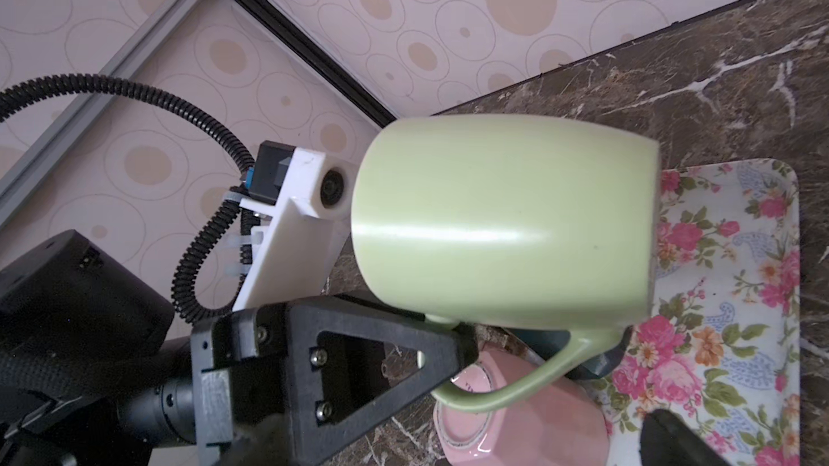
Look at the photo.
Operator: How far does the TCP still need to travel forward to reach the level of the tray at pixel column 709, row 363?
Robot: approx. 125 millimetres
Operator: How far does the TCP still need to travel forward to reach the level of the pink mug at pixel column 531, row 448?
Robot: approx. 79 millimetres
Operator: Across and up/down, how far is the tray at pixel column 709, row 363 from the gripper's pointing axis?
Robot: right by 165 millimetres; down by 113 millimetres
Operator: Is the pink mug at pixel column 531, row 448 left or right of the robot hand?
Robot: right
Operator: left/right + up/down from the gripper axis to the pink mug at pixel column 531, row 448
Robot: right by 38 millimetres; down by 126 millimetres
